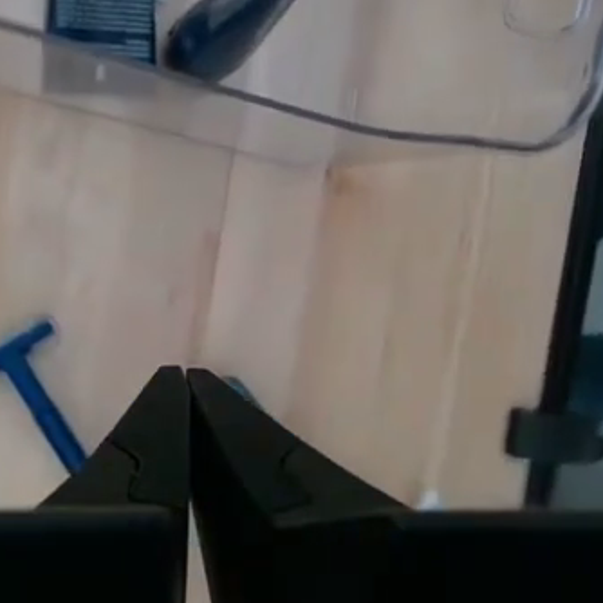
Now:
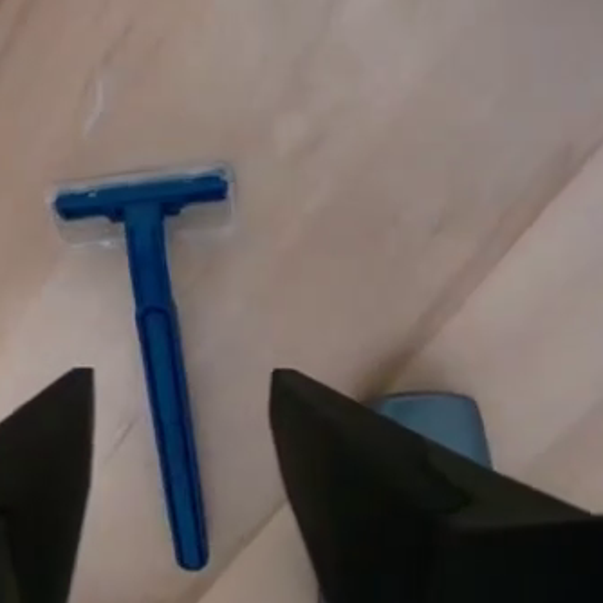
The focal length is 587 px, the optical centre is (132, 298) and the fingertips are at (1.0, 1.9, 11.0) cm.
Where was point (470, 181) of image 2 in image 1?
[173, 268]
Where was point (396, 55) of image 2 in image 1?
[107, 224]
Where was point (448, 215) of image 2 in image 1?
[173, 288]
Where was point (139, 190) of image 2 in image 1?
[6, 346]
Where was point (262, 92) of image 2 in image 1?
[49, 269]
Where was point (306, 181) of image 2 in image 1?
[92, 304]
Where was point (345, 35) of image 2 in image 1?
[77, 224]
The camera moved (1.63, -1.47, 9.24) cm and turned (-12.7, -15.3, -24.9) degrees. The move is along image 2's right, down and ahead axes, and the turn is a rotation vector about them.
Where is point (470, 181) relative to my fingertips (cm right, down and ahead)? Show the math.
Match in image 1: (173, 268)
Lens distortion: small
With the camera's turn undone = (173, 268) rotated by (12.7, 15.3, 24.9) degrees = (377, 190)
Parallax in x = 377 - 470 = -93 px
Pixels from centre = 377 - 132 = 245 px
Depth = (focal length * move right - pixels from centre * move ahead) / parallax = (587 * 1.63 - 245 * 9.24) / (-93) = (956.81 - 2263.8) / (-93) = -1306.99 / (-93) = 14.1 cm
Right of the camera = (x - centre x) * depth / focal length = (470 - 132) * 14.1 / 587 = 8.1 cm
Down from the camera = (y - centre y) * depth / focal length = (181 - 298) * 14.1 / 587 = -2.8 cm
From the fingertips = (right, down, depth) - fingertips = (8.1, -2.8, 14.1) - (1.0, 1.9, 11.0) = (7.1, -4.7, 3.1) cm
Would closing now pinch that exact spot? no
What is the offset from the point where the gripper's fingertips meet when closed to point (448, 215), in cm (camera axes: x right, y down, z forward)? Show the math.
Match in image 1: (173, 288)
Lens distortion: small
With the camera's turn undone = (173, 288) rotated by (12.7, 15.3, 24.9) degrees = (366, 210)
Parallax in x = 366 - 448 = -82 px
Pixels from centre = 366 - 132 = 234 px
Depth = (focal length * move right - pixels from centre * move ahead) / parallax = (587 * 1.63 - 234 * 9.24) / (-82) = (956.81 - 2162.16) / (-82) = -1205.35 / (-82) = 14.7 cm
Right of the camera = (x - centre x) * depth / focal length = (448 - 132) * 14.7 / 587 = 7.9 cm
Down from the camera = (y - centre y) * depth / focal length = (215 - 298) * 14.7 / 587 = -2.1 cm
From the fingertips = (right, down, depth) - fingertips = (7.9, -2.1, 14.7) - (1.0, 1.9, 11.0) = (6.9, -4.0, 3.7) cm
Would closing now pinch that exact spot? no
